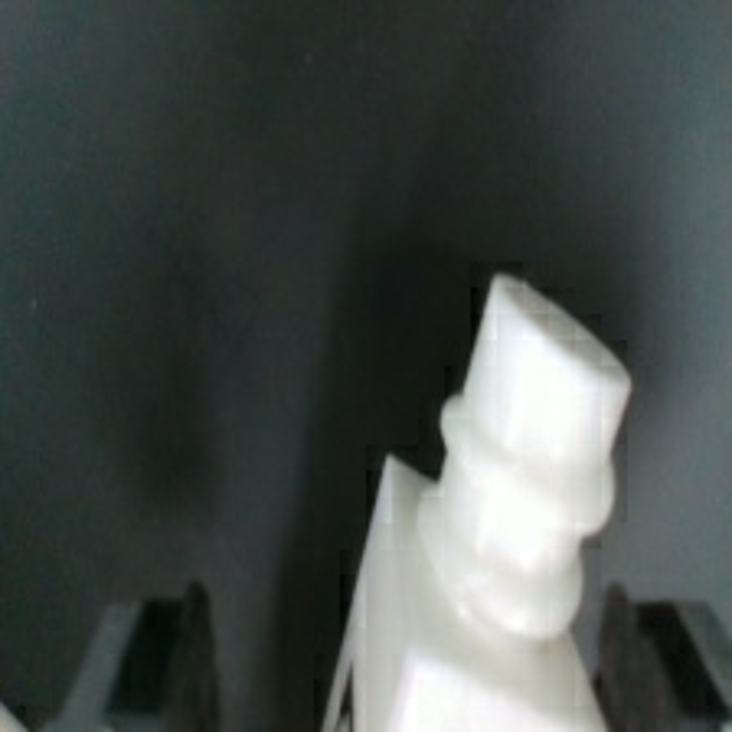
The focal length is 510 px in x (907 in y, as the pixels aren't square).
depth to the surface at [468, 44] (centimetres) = 8
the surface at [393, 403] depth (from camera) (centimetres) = 9
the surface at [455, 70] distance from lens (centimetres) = 8
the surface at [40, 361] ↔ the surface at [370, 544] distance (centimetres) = 6
